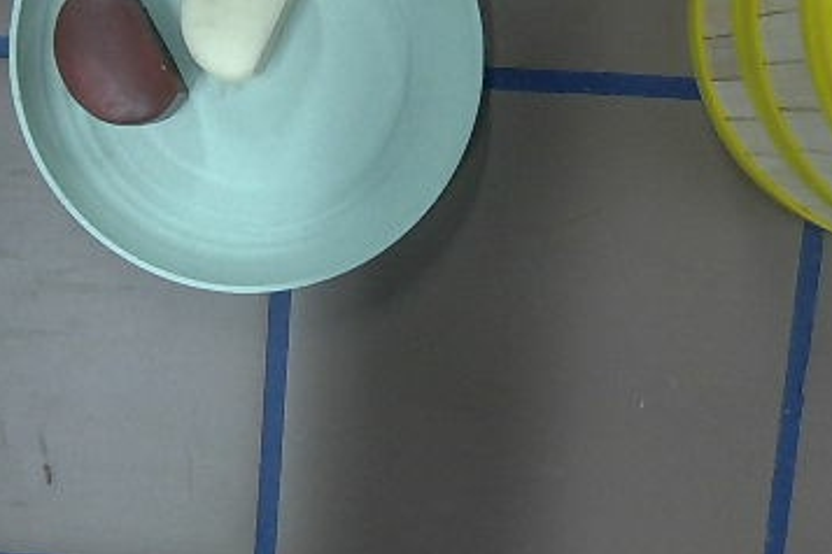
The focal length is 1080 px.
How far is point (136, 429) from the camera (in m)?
0.497
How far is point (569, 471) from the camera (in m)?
0.502
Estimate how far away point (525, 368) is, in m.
0.496
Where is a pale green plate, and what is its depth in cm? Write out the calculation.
Pixel: (292, 173)
Endpoints: (10, 53), (481, 53)
Size in the image = 481 - 10 = 471 px
Real size ≈ 19.7 cm
Distance = focal length · real size / size in the image = 1080 · 19.7 / 471 = 45.2 cm
